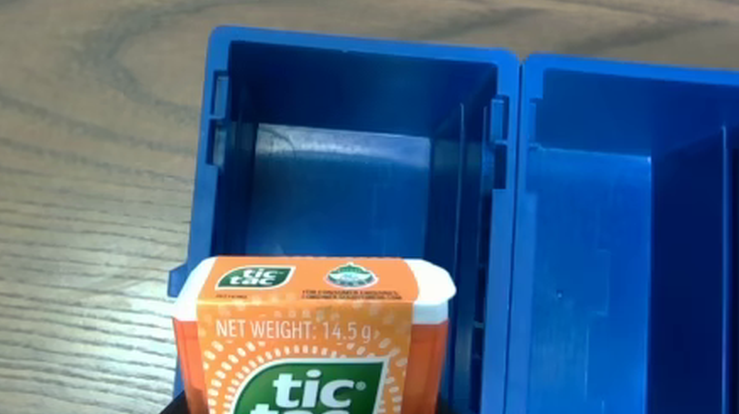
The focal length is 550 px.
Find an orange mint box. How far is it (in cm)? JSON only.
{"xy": [310, 333], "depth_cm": 7.1}
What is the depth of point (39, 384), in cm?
24.4
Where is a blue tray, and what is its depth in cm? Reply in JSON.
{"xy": [619, 190], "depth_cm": 24.9}
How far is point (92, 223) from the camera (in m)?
0.253
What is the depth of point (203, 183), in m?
0.168
